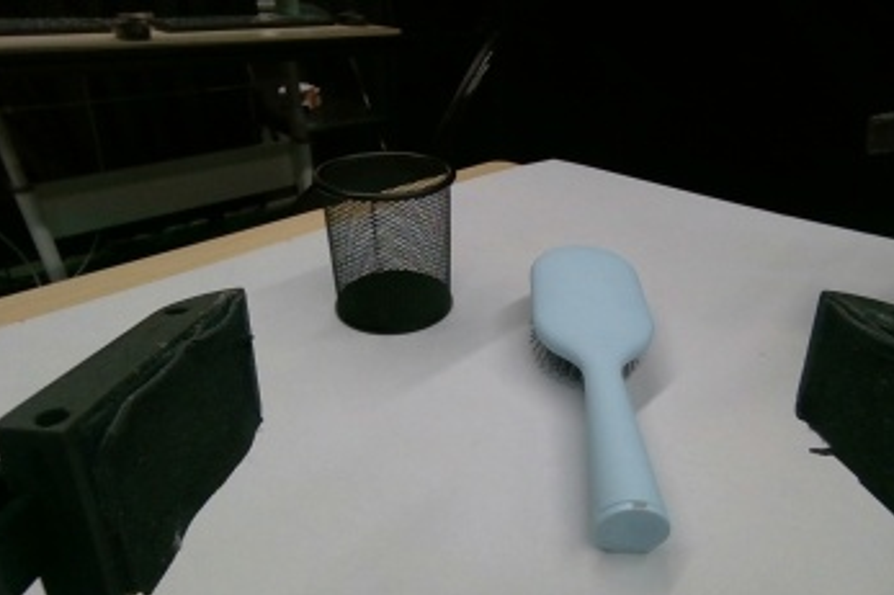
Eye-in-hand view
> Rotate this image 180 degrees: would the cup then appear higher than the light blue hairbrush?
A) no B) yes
A
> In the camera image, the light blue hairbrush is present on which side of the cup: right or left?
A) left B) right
B
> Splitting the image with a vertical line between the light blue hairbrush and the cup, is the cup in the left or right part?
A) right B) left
B
